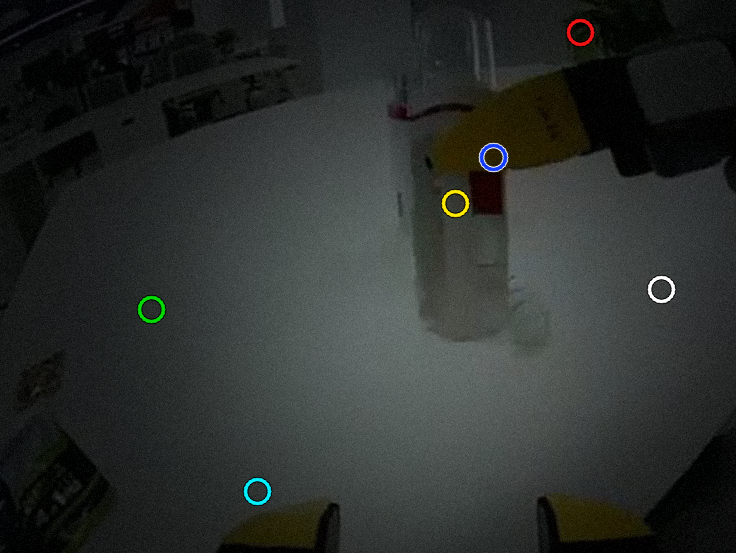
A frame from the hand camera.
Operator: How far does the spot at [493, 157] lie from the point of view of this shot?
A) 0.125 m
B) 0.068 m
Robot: A
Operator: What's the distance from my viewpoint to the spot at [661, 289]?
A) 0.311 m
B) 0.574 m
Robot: A
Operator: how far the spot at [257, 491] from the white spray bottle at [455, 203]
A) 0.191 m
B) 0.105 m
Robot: A
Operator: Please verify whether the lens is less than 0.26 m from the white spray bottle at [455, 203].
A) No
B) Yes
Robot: B
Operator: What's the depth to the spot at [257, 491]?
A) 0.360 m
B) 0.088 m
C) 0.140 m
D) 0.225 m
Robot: D
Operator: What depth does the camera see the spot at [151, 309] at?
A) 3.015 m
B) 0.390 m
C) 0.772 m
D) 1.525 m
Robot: B
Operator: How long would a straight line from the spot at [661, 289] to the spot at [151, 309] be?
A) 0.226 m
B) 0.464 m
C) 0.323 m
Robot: B
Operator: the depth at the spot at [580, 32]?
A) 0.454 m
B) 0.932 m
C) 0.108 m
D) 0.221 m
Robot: B
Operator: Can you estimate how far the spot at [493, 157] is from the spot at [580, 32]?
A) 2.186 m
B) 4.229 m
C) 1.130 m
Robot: C
